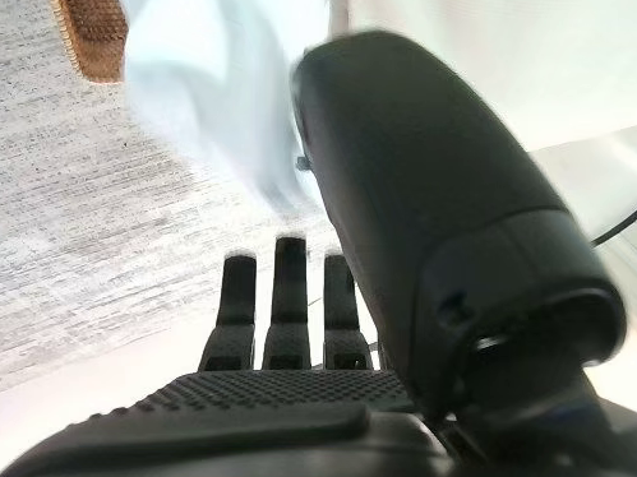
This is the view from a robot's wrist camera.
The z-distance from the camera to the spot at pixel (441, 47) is 49.2 centimetres.
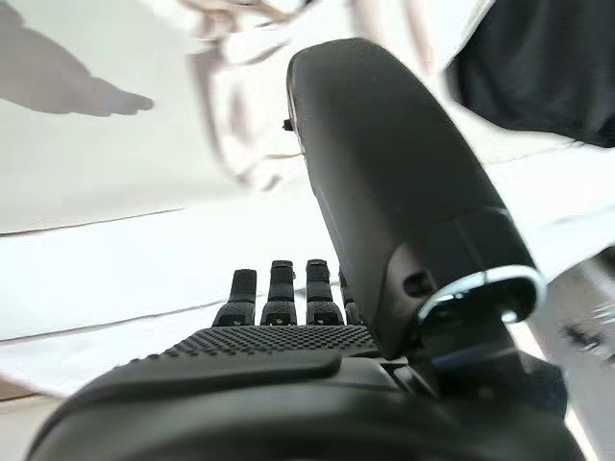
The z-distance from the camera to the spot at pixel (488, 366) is 5.2 centimetres.
